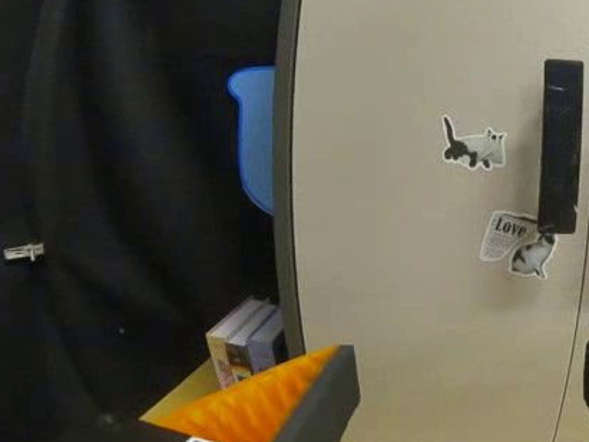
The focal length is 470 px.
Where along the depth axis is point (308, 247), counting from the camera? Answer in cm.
40.4
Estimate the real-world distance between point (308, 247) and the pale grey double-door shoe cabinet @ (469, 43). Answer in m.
0.237
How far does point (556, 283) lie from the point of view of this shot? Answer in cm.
33.8
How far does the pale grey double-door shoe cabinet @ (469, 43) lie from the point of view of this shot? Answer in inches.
12.3
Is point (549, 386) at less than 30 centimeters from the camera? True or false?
false
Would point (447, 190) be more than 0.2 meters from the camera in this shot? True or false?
true
